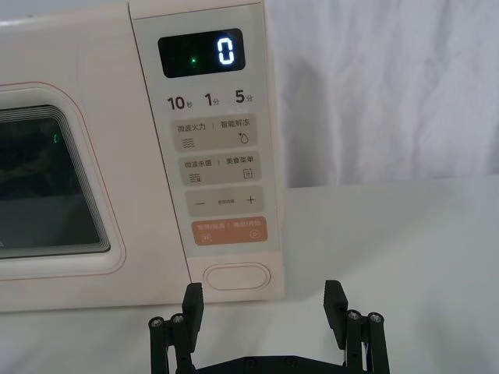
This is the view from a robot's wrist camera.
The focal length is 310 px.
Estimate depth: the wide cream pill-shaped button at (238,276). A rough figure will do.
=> Roughly 10 in from the viewpoint.
